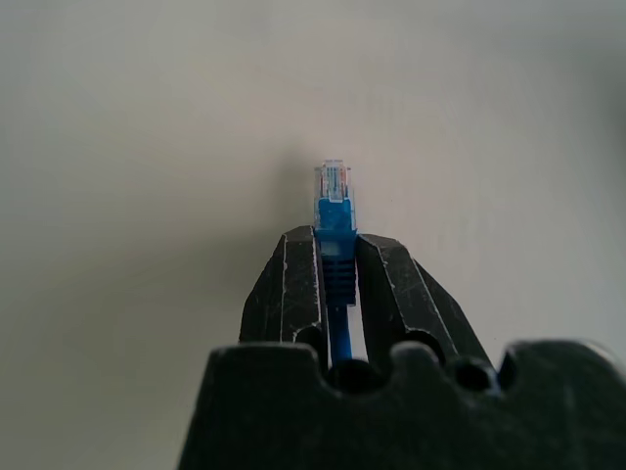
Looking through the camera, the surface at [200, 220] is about one hundred ten millimetres away.
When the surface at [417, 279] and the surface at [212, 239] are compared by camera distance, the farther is the surface at [212, 239].
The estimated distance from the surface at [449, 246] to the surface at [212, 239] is seventy-two millimetres.
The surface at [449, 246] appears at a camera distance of one hundred nineteen millimetres.
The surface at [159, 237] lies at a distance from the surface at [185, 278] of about sixteen millimetres.
